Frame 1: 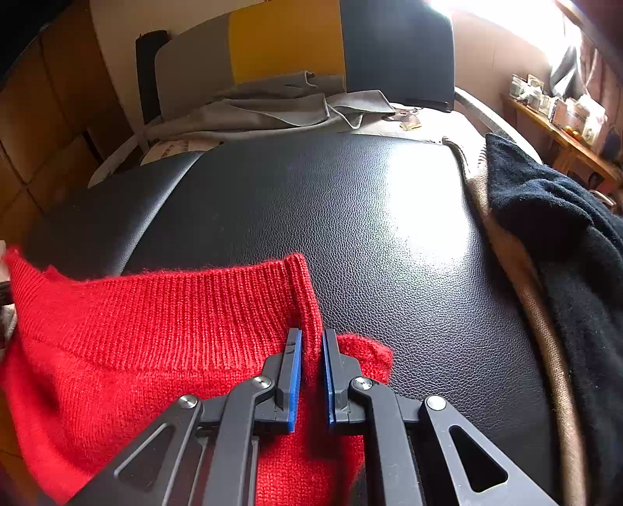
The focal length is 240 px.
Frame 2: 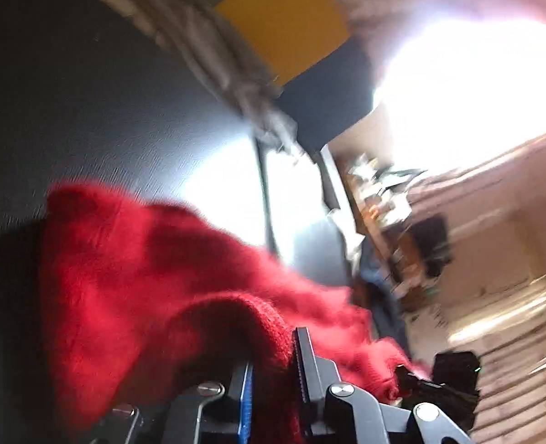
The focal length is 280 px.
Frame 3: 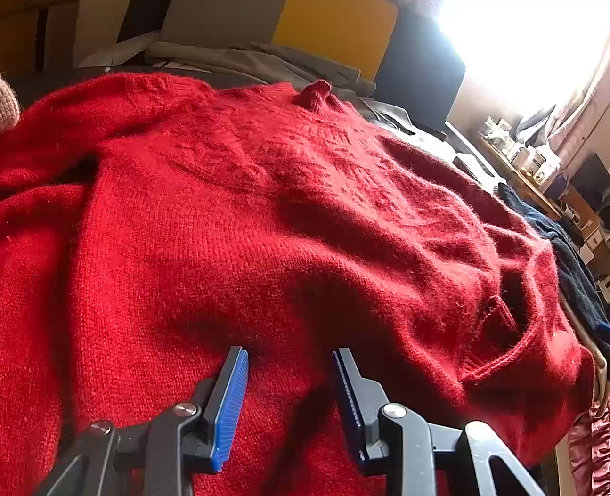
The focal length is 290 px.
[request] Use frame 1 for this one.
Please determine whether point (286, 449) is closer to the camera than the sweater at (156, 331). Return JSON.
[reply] {"result": true}
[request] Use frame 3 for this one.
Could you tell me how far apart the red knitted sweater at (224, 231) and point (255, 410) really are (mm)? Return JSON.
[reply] {"result_mm": 97}
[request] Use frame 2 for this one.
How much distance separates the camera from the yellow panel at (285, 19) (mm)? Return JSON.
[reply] {"result_mm": 755}
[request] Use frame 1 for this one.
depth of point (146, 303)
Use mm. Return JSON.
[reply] {"result_mm": 147}
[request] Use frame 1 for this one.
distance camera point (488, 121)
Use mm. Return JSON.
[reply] {"result_mm": 412}
